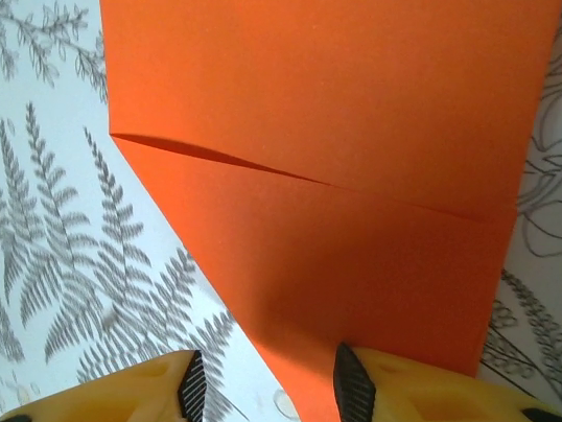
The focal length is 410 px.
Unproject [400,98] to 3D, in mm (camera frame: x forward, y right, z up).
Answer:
(72, 21, 20)

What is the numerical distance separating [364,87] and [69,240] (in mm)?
112

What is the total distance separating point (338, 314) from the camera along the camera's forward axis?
8.8 cm

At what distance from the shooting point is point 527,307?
7.3 centimetres

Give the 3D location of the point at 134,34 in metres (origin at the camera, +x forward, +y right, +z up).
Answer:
(0.099, -0.036, 0.044)

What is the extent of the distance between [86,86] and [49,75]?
0.018 meters

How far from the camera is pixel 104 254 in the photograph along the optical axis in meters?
0.129

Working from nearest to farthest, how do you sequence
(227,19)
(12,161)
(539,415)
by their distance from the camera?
(539,415)
(227,19)
(12,161)

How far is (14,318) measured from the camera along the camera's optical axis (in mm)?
168

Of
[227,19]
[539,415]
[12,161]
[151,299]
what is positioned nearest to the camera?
[539,415]

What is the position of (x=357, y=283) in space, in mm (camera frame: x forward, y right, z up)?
(84, 16, -15)

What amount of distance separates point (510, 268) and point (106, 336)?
0.408 feet

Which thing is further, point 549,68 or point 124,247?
point 124,247

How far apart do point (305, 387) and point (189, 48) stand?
0.085 m

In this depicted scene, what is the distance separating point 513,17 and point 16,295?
0.188m

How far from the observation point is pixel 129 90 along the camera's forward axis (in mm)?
105

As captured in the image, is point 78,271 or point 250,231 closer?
point 250,231

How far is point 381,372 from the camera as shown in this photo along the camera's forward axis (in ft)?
0.251

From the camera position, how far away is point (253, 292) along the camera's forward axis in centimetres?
10.0

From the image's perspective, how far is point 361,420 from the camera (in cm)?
7.9

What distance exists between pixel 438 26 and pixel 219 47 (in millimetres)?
44

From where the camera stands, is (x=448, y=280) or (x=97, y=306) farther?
(x=97, y=306)

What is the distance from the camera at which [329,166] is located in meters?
0.081
